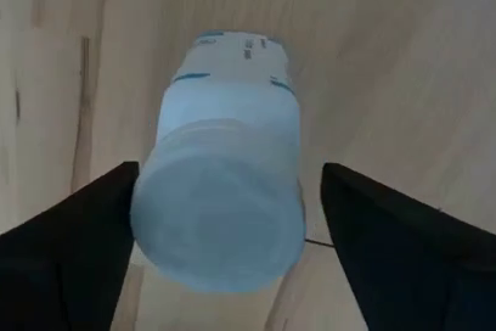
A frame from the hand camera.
### In this picture, how far from the camera is the whitish medicine bottle in centimeters? No need to be exact.
Close to 9 centimeters.

